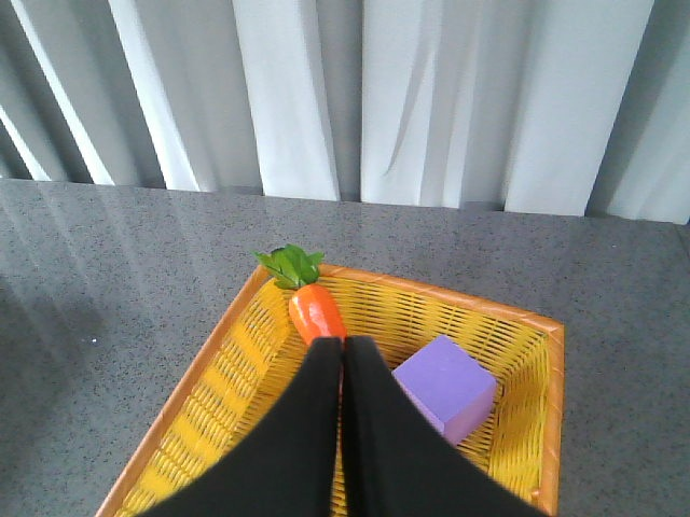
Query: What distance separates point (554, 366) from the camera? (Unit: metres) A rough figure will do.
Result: About 0.44 m from the camera.
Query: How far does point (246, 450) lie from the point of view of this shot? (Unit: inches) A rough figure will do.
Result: The camera is 3 in from point (246, 450).
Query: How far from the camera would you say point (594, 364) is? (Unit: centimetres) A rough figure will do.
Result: Depth: 51 cm.
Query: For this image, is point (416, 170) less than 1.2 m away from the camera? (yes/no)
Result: Yes
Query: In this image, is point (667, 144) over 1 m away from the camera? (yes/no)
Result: No
